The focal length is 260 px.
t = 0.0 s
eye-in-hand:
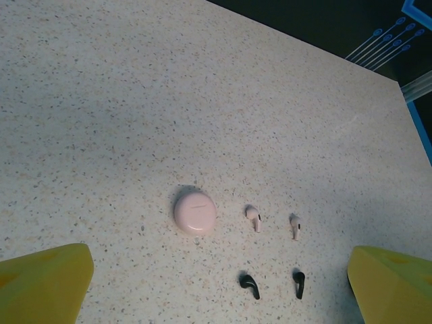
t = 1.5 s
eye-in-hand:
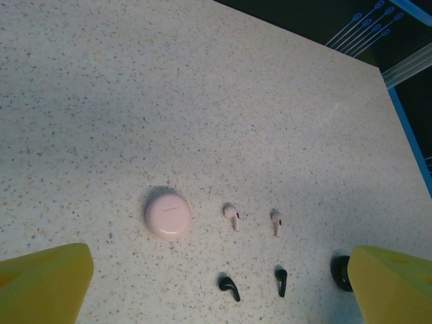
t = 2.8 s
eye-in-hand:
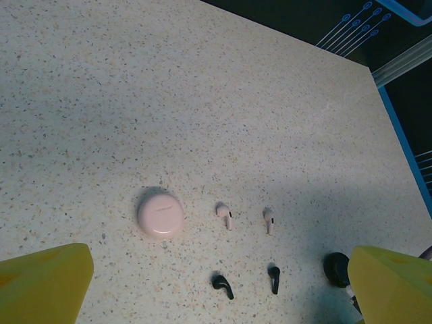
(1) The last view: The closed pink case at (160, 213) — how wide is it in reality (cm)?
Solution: 5.0 cm.
